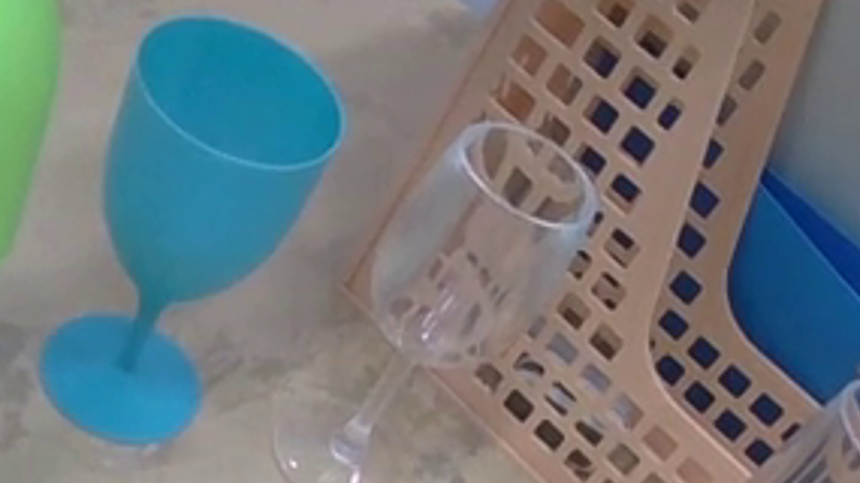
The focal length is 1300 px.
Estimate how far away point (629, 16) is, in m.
0.52
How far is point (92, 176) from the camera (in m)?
0.67
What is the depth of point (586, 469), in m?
0.63
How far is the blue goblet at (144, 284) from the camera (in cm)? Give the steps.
Physical size ≈ 18.4 cm
Endpoints: (75, 424), (268, 38)
Size in pixels = √((268 - 75)² + (424 - 38)²) = 432 px
Distance = focal length · physical size / size in pixels = 1300 · 18.4 / 432 = 55.4 cm
